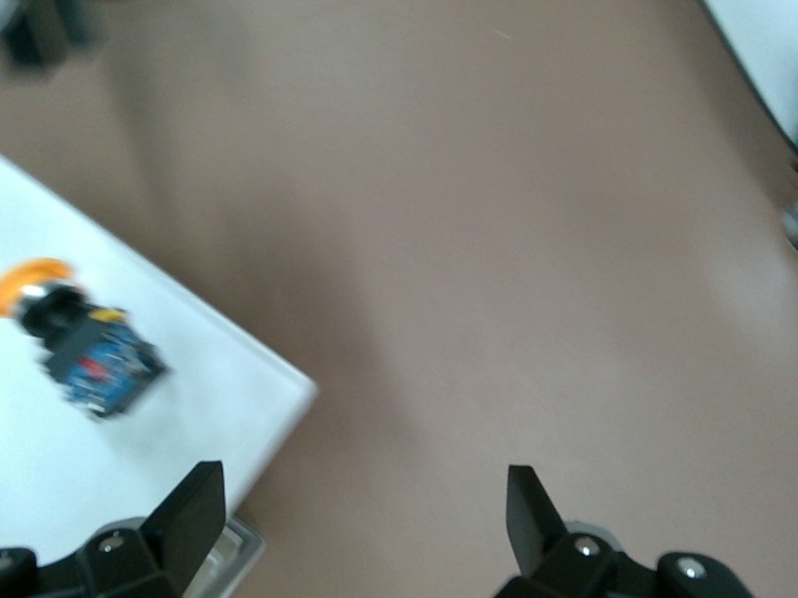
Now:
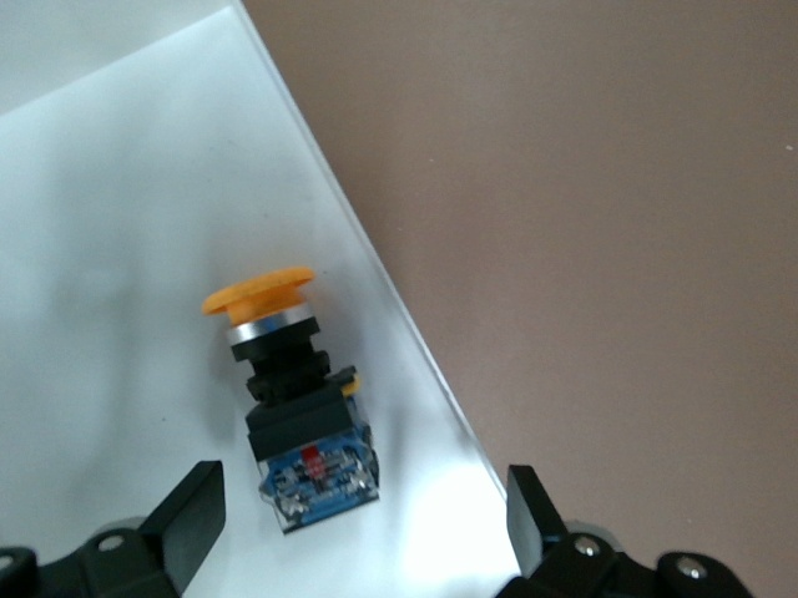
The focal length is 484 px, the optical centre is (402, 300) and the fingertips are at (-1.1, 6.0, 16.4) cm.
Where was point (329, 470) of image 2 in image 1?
[105, 368]
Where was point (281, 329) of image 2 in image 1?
[40, 300]
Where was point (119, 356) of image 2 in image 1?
out of view
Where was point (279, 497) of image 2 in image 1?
[85, 401]
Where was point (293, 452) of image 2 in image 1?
[75, 367]
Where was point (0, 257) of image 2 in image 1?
out of view
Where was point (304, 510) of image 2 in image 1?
[103, 402]
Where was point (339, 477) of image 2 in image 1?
[114, 370]
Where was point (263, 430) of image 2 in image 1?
[52, 363]
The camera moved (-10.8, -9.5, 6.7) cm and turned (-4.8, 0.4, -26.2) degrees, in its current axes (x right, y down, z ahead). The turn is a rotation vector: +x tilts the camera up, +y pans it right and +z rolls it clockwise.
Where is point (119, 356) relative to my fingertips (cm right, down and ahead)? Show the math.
In image 1: out of view, so can't triangulate
Estimated depth: about 17.7 cm
Right of the camera: about -10.5 cm
Down from the camera: about 2.1 cm
From the fingertips = (right, down, depth) - fingertips = (-10.5, 2.1, 17.7) - (-1.1, 6.0, 16.4) = (-9.4, -3.9, 1.3) cm
Would the fingertips close on that exact spot? no
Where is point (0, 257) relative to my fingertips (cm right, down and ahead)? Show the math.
In image 1: out of view, so can't triangulate
Estimated depth: about 17.6 cm
Right of the camera: about -14.8 cm
Down from the camera: about -1.6 cm
From the fingertips = (right, down, depth) - fingertips = (-14.8, -1.6, 17.6) - (-1.1, 6.0, 16.4) = (-13.7, -7.6, 1.2) cm
Would the fingertips close on that exact spot? no
